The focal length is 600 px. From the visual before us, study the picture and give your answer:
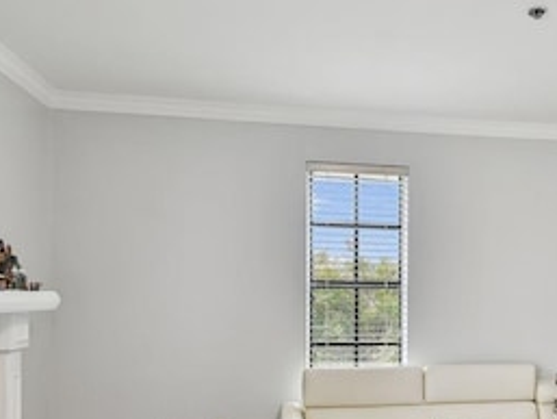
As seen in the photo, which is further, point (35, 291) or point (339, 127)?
point (339, 127)

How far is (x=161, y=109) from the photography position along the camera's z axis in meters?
4.02

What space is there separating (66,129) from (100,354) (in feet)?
4.44

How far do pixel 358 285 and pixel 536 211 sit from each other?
4.35ft

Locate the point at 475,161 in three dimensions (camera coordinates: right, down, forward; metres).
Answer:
(1.34, -0.32, 3.98)

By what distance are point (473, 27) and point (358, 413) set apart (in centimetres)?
224

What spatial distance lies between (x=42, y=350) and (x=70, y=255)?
58cm

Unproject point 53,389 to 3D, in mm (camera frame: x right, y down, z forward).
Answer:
(-1294, 1093, 3834)

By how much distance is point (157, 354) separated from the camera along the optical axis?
3.85 meters

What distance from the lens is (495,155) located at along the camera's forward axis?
3.99 metres

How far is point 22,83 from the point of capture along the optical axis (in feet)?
12.0

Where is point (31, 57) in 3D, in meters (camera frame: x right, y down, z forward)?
(-1.16, -0.71, 3.49)

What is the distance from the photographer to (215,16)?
2798 millimetres

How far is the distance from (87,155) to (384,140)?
1.80m

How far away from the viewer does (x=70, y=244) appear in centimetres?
396

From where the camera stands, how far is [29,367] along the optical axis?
357cm

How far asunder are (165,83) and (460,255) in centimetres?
204

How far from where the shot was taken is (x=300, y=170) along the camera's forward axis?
400cm

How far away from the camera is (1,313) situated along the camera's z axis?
299 centimetres

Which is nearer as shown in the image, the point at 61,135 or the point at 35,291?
the point at 35,291
